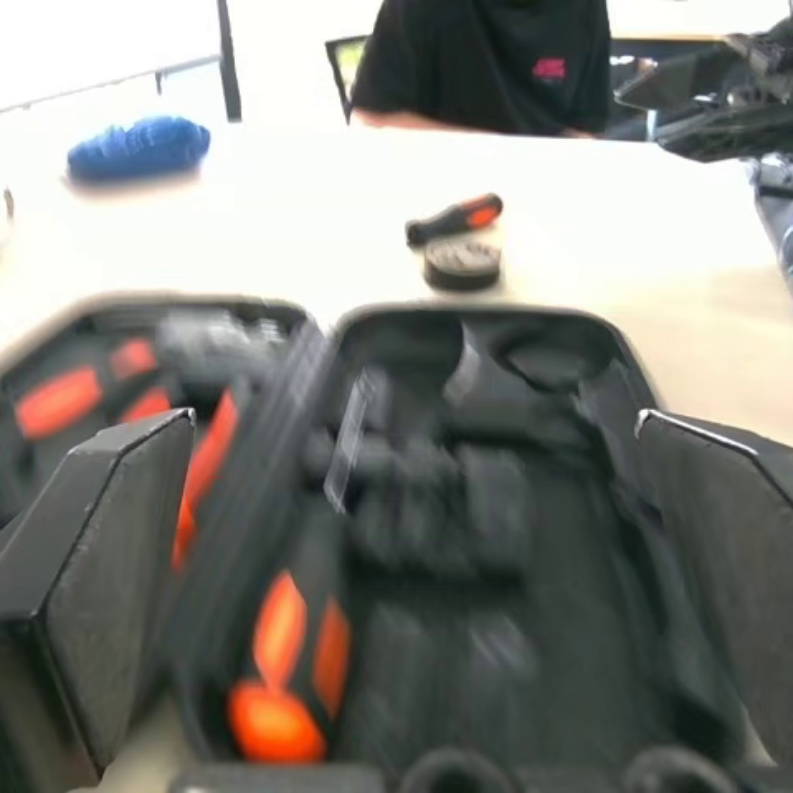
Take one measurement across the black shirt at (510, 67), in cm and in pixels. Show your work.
Real size ≈ 41.3 cm
Endpoints: (360, 67), (608, 67)
Size in the image = 608 − 360 = 248 px
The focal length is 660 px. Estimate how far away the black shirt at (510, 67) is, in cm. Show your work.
Distance from the camera = focal length × real size ÷ size in the image = 660 × 41.3 ÷ 248 = 109.9 cm
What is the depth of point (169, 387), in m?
0.30
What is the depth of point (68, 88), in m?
1.01
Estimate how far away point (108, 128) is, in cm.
65.3
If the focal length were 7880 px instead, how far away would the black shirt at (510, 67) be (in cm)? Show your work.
Distance from the camera = focal length × real size ÷ size in the image = 7880 × 41.3 ÷ 248 = 1312.3 cm
